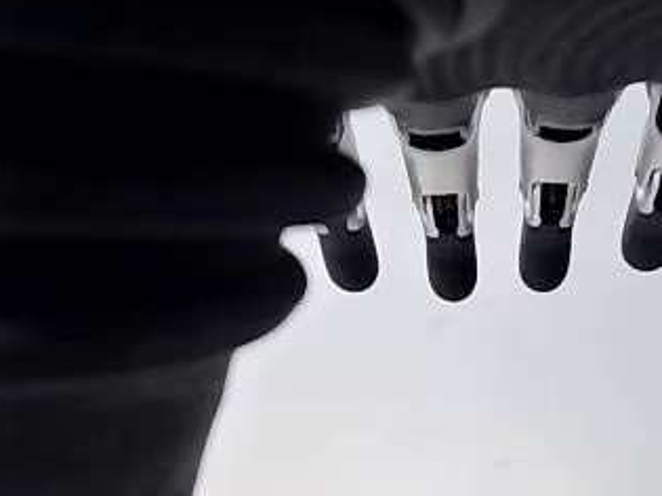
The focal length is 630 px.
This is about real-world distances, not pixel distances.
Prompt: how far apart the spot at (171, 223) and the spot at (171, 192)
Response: 0.3 centimeters

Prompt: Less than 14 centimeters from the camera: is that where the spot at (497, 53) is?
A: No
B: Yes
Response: B: Yes

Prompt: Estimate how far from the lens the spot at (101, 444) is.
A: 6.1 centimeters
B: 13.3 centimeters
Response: A: 6.1 centimeters

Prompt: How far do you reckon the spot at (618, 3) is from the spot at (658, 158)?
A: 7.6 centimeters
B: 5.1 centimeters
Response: A: 7.6 centimeters

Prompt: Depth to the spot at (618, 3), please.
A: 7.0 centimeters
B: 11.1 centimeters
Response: A: 7.0 centimeters

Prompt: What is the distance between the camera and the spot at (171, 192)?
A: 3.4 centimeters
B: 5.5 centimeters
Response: B: 5.5 centimeters

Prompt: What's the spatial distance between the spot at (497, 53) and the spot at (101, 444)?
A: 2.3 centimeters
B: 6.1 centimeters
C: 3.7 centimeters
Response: B: 6.1 centimeters

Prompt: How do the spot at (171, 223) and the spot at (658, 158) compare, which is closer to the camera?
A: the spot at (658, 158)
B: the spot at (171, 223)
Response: B: the spot at (171, 223)

